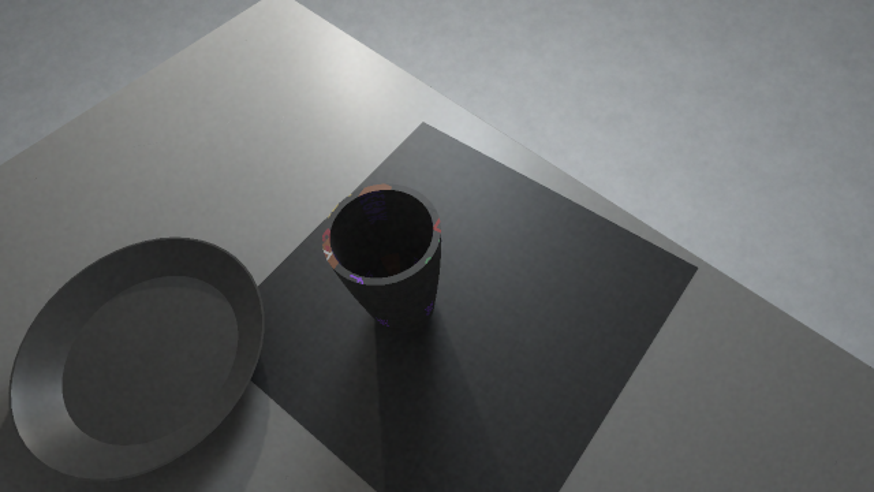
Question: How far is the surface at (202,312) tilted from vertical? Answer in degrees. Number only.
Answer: 90

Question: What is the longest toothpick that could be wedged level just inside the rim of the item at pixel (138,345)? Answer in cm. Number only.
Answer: 18

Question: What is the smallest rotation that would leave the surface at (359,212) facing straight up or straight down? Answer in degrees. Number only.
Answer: 86

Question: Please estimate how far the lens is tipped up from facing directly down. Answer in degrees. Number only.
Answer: 32

